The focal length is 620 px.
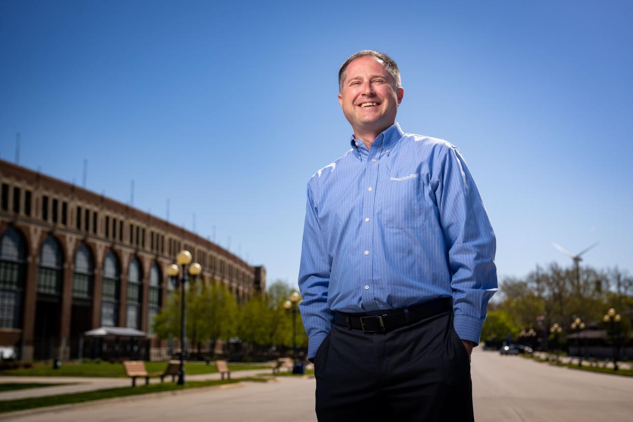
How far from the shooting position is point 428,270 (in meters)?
2.93

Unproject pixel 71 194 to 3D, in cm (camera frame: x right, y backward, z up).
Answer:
(-2200, -5544, 144)

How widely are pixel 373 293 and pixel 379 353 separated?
28 cm

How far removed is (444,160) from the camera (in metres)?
3.09

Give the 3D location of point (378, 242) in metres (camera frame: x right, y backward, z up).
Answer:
(0.31, -3.02, -0.15)

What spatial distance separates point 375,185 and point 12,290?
5166 cm

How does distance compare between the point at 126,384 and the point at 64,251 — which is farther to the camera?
the point at 64,251

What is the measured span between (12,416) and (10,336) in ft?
130

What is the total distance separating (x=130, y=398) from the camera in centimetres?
1677

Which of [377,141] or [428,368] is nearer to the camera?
[428,368]

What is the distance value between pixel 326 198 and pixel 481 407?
12118 mm

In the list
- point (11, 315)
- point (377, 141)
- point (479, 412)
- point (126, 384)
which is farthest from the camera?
point (11, 315)

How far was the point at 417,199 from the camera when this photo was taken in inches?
120

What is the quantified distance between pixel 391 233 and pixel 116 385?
2210cm

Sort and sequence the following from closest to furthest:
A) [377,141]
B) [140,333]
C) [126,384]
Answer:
[377,141] < [126,384] < [140,333]

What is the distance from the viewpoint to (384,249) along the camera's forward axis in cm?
300

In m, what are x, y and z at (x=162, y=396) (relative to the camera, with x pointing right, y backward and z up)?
(-4.63, -18.62, -5.60)

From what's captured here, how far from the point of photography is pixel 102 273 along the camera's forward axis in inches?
2388

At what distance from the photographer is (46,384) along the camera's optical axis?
22.6 m

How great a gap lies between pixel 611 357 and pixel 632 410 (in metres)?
65.1

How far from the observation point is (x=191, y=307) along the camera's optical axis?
57.6m

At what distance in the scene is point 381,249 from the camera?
300 centimetres

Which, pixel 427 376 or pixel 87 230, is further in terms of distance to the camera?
pixel 87 230
